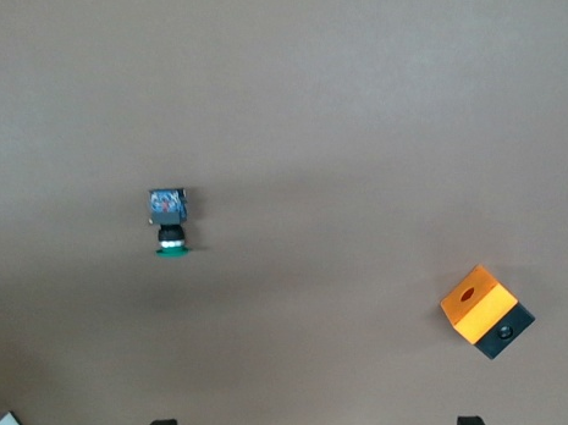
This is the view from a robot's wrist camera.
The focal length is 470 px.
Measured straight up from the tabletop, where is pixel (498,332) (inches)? 3.0 inches
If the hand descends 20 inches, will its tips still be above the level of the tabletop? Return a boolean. false
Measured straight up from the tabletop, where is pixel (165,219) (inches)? 1.1 inches
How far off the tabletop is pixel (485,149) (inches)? 0.0 inches
